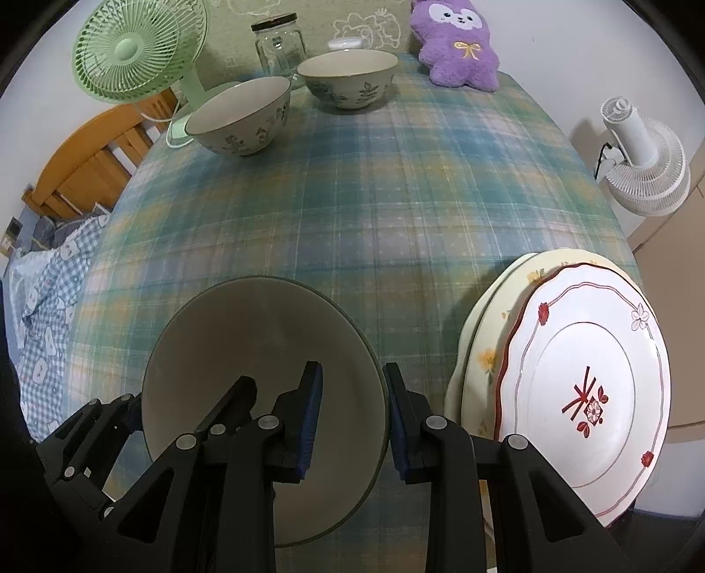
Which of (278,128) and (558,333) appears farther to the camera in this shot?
(278,128)

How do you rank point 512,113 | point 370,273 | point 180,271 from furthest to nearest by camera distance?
point 512,113
point 180,271
point 370,273

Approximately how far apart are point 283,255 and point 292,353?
0.333 ft

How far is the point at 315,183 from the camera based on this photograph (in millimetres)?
241

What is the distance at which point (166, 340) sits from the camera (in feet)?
0.40

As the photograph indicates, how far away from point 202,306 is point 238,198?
0.17 m

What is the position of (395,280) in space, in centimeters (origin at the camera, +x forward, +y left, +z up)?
(19.5, -3.3, 1.5)

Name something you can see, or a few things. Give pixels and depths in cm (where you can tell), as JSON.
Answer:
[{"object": "lidded glass jar", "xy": [279, 44]}, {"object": "counter", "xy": [396, 198], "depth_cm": 22.4}, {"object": "plain grey-green bowl", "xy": [264, 334], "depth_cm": 14.0}, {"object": "mint-green desk fan", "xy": [136, 57]}, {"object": "purple plush toy", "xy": [458, 44]}]

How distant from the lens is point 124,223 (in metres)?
0.27

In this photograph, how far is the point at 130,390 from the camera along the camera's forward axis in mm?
185

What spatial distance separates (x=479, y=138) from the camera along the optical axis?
25.0cm

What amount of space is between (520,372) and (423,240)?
12.6cm

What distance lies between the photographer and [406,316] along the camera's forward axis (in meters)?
0.18

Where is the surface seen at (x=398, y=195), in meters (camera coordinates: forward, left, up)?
(0.225, -0.042, 0.095)

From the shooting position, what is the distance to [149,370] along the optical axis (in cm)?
11.2

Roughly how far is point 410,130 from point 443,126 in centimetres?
4.4

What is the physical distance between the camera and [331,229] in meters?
0.22

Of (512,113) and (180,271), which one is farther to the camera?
(512,113)
